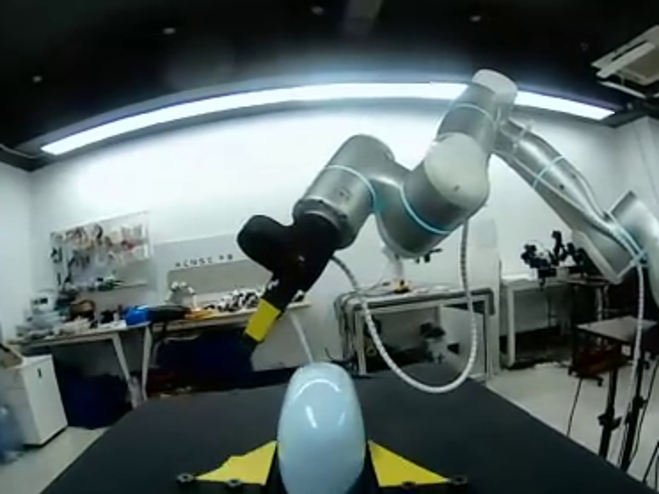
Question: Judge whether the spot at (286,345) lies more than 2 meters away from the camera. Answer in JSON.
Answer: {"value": true}

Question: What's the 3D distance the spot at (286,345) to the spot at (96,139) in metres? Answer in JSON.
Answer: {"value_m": 2.56}

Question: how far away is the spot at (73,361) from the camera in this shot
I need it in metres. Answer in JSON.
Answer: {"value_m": 2.68}

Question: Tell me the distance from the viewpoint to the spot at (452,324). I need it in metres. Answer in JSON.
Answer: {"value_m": 3.10}

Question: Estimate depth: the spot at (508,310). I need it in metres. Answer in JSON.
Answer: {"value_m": 2.75}

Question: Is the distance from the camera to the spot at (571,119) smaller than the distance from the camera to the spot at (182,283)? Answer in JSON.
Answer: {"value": false}

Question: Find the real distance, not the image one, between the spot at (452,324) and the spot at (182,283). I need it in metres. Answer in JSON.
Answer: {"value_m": 2.35}

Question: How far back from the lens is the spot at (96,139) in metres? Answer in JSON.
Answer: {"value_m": 2.86}

